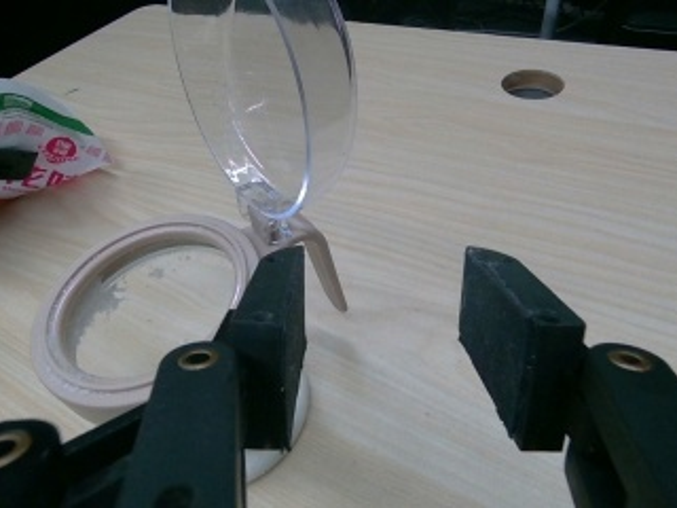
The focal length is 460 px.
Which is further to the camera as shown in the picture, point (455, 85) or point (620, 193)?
point (455, 85)

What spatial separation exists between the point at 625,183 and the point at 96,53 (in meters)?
0.568

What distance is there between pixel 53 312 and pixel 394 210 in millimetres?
202

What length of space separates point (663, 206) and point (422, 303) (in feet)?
0.535

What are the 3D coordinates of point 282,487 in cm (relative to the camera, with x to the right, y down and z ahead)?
(-2.4, 10.0, 19.7)

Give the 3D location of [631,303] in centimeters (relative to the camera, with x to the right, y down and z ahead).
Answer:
(15.1, 2.6, 23.3)

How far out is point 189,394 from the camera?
61 millimetres

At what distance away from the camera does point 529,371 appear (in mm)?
72

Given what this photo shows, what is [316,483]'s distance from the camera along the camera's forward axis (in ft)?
0.645

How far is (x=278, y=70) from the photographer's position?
0.148 metres

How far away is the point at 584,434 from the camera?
0.226 feet

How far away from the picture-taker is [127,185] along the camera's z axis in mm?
360

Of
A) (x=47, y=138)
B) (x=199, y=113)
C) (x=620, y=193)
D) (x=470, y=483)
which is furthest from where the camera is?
(x=47, y=138)

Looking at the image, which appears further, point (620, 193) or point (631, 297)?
point (620, 193)

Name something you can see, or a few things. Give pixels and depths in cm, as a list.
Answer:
- raised lid (267, 96): 15.4 cm

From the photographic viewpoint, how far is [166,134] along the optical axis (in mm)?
403

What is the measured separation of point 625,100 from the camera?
0.350 m

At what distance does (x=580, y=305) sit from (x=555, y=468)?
8.7 centimetres
